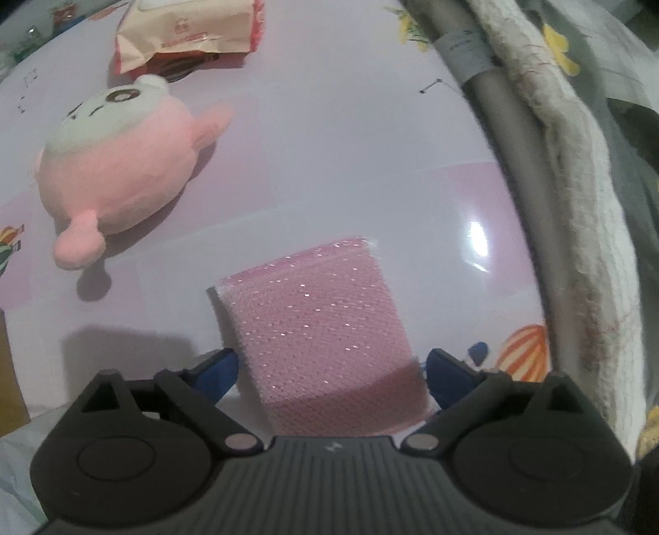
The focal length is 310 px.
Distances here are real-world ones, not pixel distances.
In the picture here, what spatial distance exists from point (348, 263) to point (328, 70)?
159mm

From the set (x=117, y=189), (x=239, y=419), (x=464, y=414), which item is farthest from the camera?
(x=239, y=419)

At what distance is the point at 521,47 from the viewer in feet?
0.542

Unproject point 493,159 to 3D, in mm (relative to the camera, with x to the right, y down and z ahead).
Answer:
(125, -91, 209)

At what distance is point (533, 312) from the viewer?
0.197m

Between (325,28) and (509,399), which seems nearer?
(509,399)

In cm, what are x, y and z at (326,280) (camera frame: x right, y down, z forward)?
(-0.3, 0.2, 12.8)

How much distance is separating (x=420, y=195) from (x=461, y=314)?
81 millimetres

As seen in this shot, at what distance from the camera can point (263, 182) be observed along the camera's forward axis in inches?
6.85

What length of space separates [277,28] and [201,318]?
23.0 cm

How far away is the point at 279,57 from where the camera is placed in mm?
188

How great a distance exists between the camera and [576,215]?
6.89 inches

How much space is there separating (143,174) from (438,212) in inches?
6.70

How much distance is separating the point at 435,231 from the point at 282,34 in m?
0.197

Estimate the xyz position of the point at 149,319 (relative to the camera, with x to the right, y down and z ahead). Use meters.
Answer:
(-0.105, 0.025, 0.152)

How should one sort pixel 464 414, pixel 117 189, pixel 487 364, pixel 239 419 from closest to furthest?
pixel 464 414 → pixel 117 189 → pixel 239 419 → pixel 487 364

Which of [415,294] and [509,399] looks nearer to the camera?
[509,399]

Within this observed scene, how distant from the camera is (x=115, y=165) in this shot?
9.6cm

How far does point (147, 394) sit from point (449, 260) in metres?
0.178

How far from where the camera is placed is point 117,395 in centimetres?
6.9

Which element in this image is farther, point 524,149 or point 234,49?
point 524,149

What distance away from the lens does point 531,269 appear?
0.662 ft

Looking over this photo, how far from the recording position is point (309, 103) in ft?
0.612
